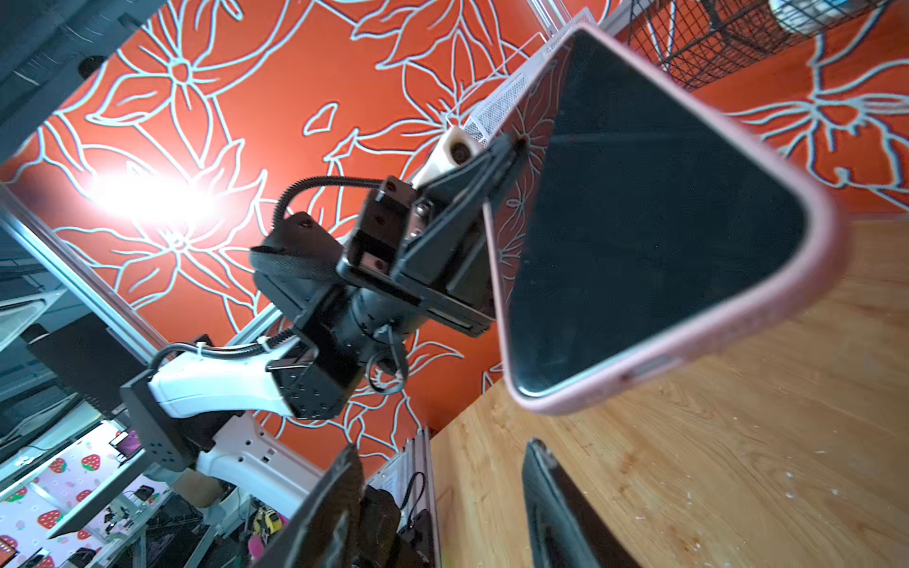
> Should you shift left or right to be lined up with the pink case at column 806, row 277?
Should be right.
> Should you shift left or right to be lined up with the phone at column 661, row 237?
Should be right.
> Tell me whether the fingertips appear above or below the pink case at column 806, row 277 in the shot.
In the shot, the fingertips are below the pink case at column 806, row 277.
